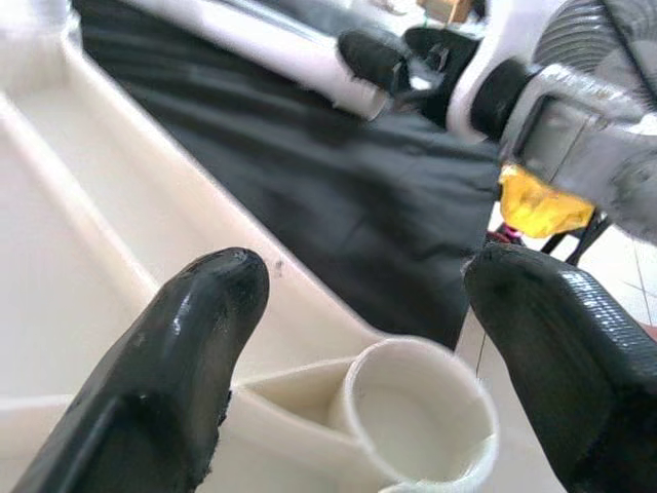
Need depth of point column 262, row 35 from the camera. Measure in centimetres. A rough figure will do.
35
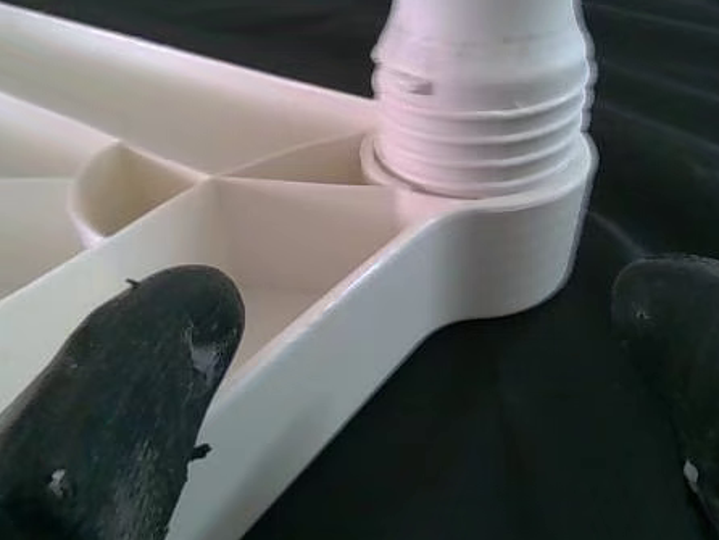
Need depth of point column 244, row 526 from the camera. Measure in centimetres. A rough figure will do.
13
